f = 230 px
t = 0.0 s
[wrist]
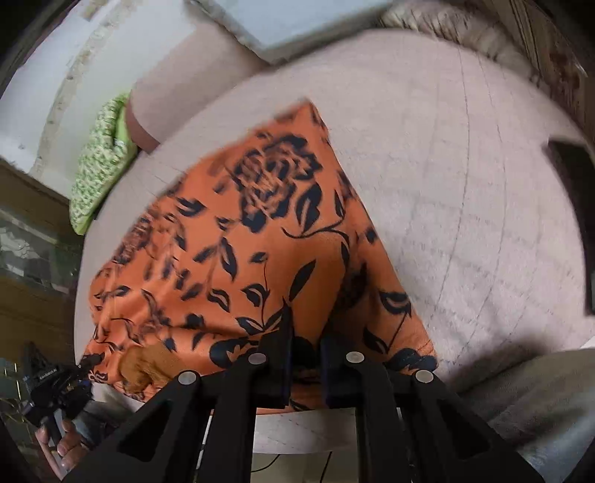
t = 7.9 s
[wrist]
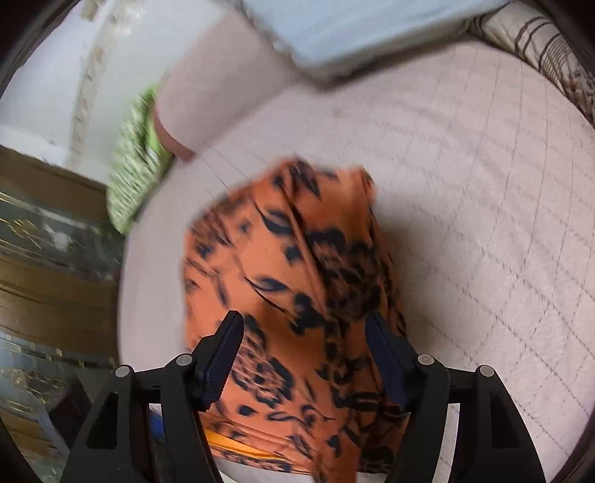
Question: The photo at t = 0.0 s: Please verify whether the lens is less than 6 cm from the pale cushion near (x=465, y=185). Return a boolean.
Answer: False

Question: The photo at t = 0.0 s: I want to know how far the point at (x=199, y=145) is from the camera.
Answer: Roughly 35.8 cm

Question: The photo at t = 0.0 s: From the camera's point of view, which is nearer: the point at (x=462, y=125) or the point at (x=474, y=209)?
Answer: The point at (x=474, y=209)

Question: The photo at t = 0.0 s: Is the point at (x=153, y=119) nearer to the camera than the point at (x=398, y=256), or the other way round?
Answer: The point at (x=398, y=256)

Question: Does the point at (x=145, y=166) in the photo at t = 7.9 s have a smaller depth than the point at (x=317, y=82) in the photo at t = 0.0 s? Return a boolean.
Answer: False

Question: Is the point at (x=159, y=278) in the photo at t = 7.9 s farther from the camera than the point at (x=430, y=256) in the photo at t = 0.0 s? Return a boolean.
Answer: True

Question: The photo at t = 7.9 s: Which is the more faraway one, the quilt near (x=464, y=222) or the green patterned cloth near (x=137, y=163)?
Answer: The green patterned cloth

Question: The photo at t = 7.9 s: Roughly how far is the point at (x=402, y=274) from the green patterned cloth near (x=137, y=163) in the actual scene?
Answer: Roughly 69.2 cm

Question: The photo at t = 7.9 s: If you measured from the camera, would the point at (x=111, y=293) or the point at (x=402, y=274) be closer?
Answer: The point at (x=402, y=274)

